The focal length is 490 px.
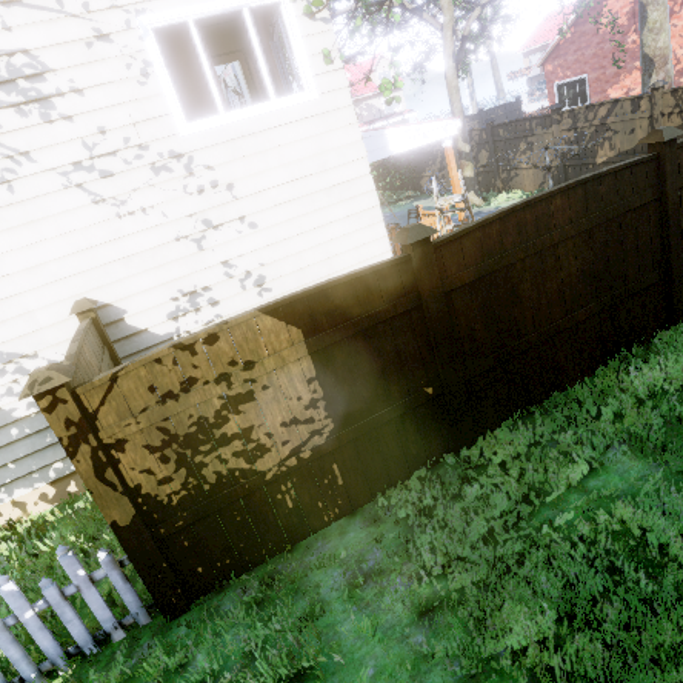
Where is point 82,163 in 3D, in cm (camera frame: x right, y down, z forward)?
(-319, -220, 604)

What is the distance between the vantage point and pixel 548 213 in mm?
5127

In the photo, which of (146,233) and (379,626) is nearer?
(379,626)

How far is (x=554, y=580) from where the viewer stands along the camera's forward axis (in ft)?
12.0

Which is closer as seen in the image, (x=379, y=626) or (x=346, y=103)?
(x=379, y=626)

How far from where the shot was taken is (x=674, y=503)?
4.06 m

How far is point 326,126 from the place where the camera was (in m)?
7.03

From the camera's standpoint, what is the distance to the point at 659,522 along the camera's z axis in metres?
3.86

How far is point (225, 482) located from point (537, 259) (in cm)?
389

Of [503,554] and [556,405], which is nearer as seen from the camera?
[503,554]

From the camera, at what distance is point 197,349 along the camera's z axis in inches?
162

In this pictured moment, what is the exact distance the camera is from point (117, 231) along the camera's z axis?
6.38 m

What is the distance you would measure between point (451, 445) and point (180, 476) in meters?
2.82

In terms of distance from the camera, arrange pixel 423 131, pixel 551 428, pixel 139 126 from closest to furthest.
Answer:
pixel 551 428, pixel 139 126, pixel 423 131

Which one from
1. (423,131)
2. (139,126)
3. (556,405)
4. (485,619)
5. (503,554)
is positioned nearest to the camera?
(485,619)

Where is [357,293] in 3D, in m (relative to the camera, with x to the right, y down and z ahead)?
(0.15, -0.46, 4.53)

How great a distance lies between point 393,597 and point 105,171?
578 cm

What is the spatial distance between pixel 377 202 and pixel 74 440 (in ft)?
17.9

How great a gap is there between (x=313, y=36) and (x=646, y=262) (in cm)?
530

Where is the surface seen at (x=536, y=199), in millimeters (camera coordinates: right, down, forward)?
(2019, -1485, 5004)

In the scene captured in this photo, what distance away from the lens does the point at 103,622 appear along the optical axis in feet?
14.8

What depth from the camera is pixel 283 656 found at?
389 centimetres

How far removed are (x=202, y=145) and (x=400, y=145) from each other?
4.60 meters
